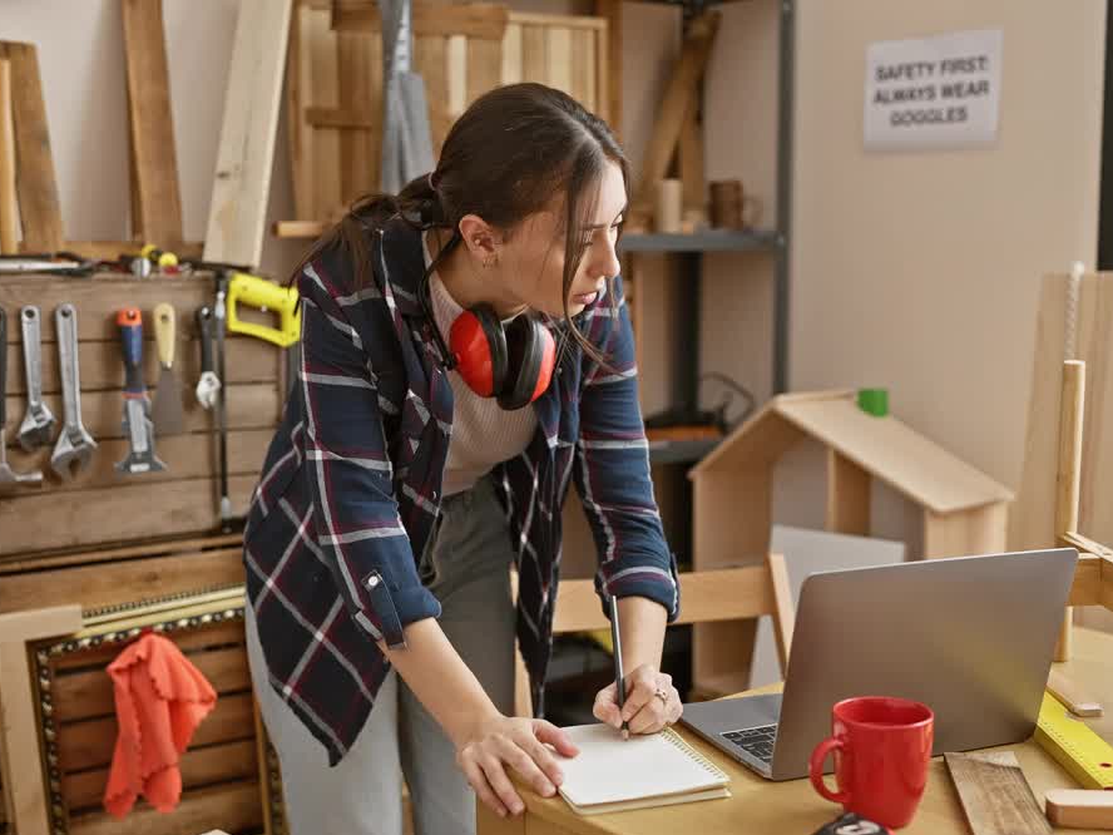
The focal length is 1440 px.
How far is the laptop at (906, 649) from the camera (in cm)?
129.6
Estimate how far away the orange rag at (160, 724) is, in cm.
248.2
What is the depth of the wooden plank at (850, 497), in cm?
311.5
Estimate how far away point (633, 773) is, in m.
1.288
